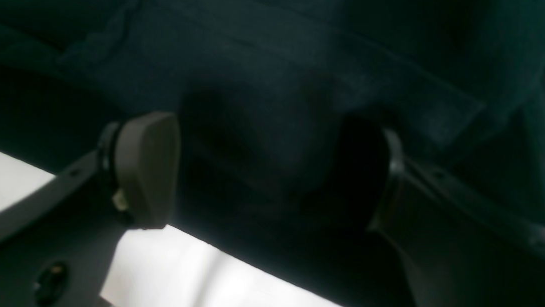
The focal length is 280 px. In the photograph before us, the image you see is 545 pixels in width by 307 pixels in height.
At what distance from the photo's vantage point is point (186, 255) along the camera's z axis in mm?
185

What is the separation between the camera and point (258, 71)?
10.9 centimetres

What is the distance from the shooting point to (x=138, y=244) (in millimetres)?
193

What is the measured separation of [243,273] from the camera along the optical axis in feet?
0.57

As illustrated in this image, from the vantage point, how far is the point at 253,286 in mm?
173

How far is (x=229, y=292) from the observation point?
177mm

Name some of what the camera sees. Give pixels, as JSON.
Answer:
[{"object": "T-shirt", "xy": [287, 65]}]

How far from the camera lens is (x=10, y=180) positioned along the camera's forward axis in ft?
0.79

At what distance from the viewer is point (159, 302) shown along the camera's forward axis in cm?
19.0
